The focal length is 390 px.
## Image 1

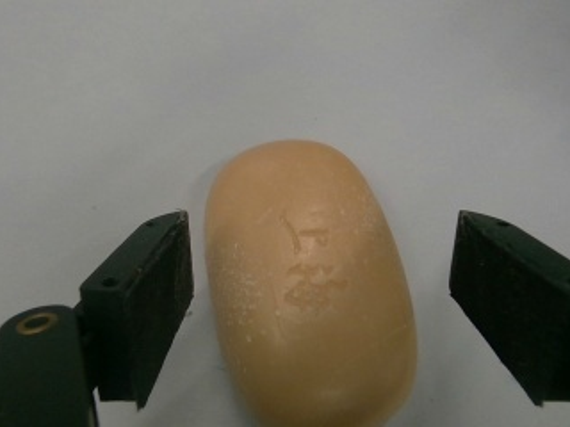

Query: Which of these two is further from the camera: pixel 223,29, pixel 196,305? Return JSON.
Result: {"answer": "pixel 223,29"}
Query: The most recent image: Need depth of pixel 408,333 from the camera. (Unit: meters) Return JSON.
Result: {"answer_m": 0.106}
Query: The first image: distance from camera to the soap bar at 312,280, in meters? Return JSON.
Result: {"answer_m": 0.106}
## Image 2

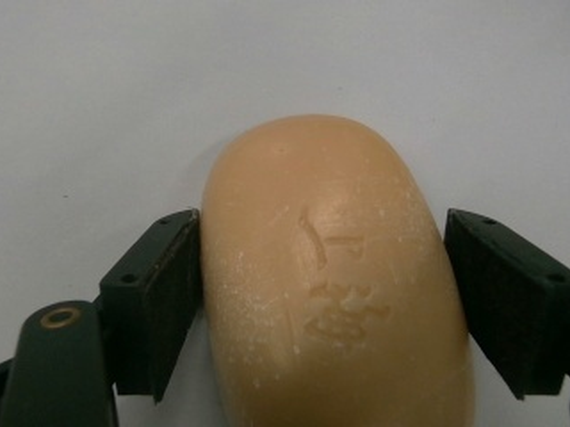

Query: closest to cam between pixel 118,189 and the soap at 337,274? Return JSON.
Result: {"answer": "soap at 337,274"}
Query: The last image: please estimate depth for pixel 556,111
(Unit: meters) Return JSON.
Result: {"answer_m": 0.128}
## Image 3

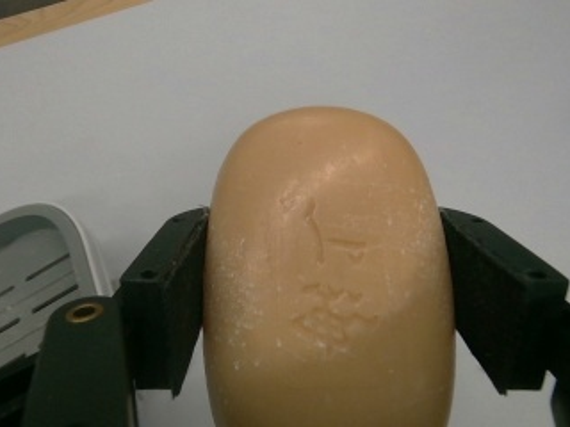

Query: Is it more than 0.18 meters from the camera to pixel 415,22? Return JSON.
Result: {"answer": true}
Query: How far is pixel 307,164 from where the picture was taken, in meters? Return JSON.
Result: {"answer_m": 0.083}
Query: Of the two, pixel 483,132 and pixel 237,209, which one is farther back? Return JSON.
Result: {"answer": "pixel 483,132"}
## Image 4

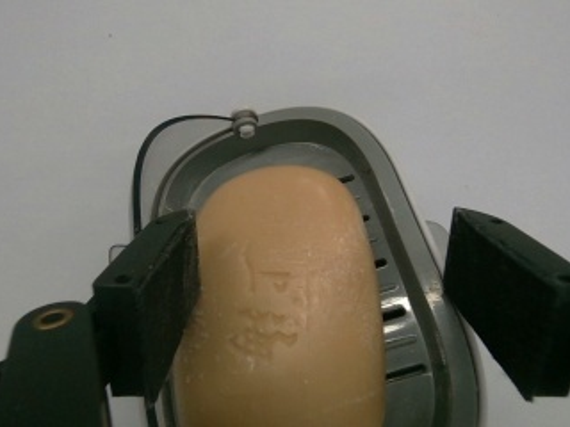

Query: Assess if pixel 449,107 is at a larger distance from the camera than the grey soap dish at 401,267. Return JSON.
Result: {"answer": true}
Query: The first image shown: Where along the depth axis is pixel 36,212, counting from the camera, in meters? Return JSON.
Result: {"answer_m": 0.136}
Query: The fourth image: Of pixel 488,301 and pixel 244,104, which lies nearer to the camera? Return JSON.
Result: {"answer": "pixel 488,301"}
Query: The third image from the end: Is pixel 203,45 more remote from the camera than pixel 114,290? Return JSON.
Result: {"answer": true}
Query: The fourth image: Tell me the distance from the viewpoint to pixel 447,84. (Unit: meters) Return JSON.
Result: {"answer_m": 0.217}
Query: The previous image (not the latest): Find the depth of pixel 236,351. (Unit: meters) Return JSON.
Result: {"answer_m": 0.074}
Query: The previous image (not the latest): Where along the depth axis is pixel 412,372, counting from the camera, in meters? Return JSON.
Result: {"answer_m": 0.072}
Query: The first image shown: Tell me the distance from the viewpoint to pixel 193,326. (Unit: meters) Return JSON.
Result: {"answer_m": 0.123}
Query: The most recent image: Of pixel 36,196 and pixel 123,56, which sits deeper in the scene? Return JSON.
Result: {"answer": "pixel 123,56"}
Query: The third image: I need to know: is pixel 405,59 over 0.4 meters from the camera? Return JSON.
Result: {"answer": false}
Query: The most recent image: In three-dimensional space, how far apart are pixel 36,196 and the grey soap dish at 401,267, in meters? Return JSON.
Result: {"answer_m": 0.159}
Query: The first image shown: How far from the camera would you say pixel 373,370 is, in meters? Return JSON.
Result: {"answer_m": 0.100}
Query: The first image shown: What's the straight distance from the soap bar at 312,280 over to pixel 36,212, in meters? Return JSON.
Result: {"answer_m": 0.103}
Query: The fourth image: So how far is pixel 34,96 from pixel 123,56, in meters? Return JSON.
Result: {"answer_m": 0.052}
